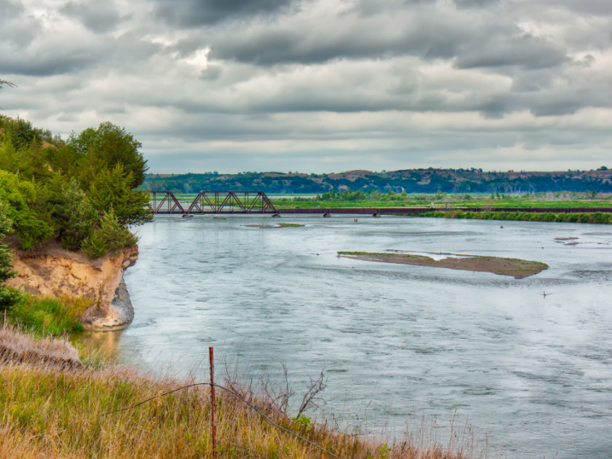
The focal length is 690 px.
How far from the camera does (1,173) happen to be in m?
33.3

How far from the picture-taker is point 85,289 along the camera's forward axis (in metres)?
35.6

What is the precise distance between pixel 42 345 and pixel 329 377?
1044 cm

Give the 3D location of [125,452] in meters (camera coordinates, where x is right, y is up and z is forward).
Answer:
(-2.72, -3.35, 10.16)

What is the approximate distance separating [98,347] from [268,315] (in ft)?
36.2

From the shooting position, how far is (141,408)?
13.1 m

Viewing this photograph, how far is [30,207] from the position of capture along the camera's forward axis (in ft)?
116

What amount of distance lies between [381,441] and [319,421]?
13.1 ft

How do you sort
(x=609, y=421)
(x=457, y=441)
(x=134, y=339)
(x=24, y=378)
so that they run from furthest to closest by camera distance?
(x=134, y=339) > (x=609, y=421) > (x=457, y=441) > (x=24, y=378)

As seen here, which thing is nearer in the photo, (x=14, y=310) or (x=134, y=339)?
(x=14, y=310)

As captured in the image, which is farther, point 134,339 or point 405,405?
point 134,339

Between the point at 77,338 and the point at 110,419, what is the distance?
20.8 m

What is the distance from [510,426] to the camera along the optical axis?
68.8 feet

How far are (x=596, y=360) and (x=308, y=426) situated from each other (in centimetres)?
1911

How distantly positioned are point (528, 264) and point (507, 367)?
3662 centimetres

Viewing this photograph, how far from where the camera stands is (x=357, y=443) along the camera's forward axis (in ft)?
43.8

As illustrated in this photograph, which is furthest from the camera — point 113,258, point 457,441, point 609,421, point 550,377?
point 113,258

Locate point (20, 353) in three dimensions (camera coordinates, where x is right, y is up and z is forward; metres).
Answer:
(-7.74, -3.37, 18.21)

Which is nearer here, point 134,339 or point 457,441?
point 457,441

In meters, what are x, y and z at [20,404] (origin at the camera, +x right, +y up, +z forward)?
(-5.16, -3.17, 12.12)

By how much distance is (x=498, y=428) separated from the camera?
20590 millimetres

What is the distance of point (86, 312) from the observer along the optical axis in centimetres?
3460

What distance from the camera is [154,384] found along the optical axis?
1512 centimetres
